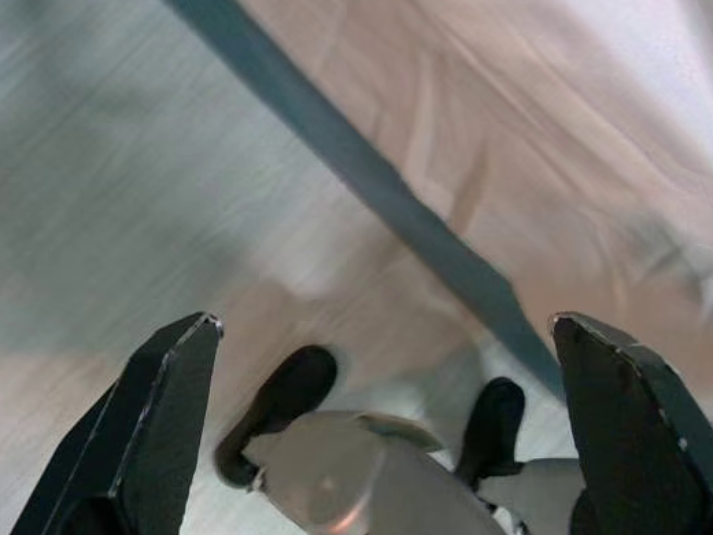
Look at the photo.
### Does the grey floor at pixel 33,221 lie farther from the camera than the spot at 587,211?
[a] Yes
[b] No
a

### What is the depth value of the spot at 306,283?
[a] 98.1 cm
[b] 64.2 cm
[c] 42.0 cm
b

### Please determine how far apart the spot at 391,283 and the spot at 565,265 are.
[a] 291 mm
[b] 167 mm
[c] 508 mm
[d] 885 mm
a

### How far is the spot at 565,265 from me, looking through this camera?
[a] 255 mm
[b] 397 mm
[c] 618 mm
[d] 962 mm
b

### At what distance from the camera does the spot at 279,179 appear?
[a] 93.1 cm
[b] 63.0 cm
b

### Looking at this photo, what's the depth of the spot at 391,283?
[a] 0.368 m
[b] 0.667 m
b

